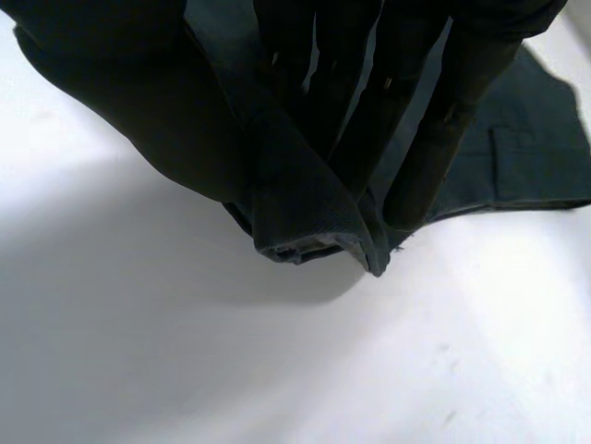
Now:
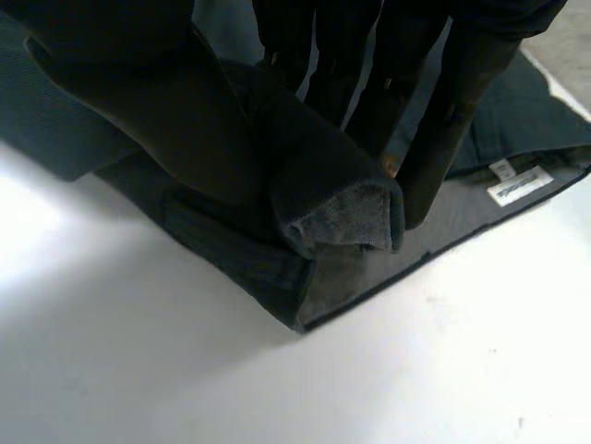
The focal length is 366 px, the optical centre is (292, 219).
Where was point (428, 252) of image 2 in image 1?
moved
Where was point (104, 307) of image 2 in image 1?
[74, 254]
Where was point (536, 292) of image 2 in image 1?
[505, 301]
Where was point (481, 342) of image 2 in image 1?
[433, 339]
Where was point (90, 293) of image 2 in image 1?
[62, 240]
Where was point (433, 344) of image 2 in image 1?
[384, 334]
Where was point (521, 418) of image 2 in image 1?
[451, 413]
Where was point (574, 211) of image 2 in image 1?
[573, 225]
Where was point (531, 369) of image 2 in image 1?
[476, 371]
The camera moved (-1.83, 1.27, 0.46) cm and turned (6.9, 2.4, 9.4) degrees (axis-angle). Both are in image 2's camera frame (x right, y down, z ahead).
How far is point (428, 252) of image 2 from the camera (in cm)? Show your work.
In image 1: it moved, so can't triangulate
Depth by eye ≈ 21.1 cm
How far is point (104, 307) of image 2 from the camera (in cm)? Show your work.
In image 1: (74, 254)
Lens distortion: small
With the camera's turn undone = (74, 254) rotated by (-6.9, -2.4, -9.4) degrees = (60, 339)
Shift in x = 60 - 104 = -44 px
Pixels from centre = 60 - 292 = -232 px
Depth = (focal length · move right - pixels from centre · move ahead) / shift = (366 · (-1.83) - (-232) · 0.46) / (-44) = (-669.78 - (-106.72)) / (-44) = -563.06 / (-44) = 12.8 cm
